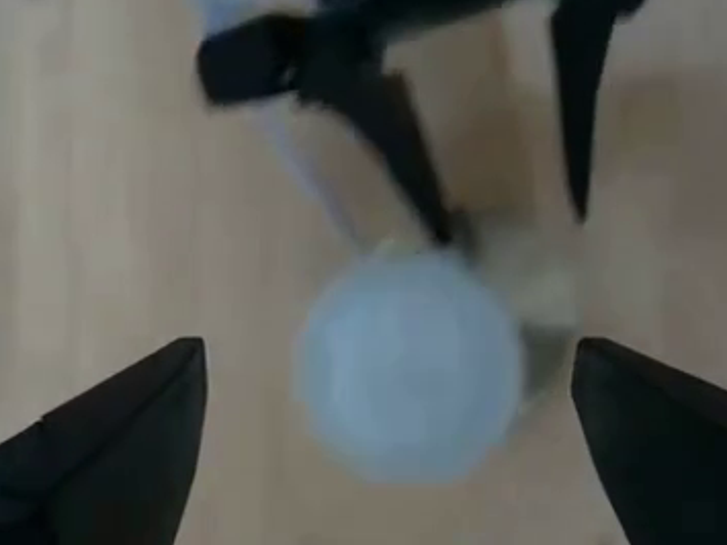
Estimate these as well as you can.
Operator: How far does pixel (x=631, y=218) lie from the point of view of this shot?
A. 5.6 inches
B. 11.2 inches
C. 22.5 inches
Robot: B
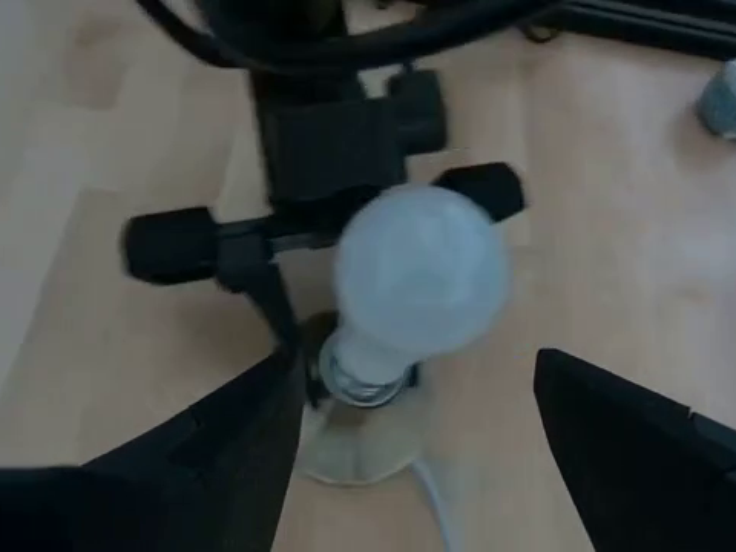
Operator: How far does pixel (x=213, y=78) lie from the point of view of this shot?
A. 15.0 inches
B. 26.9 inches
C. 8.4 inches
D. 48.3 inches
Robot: A
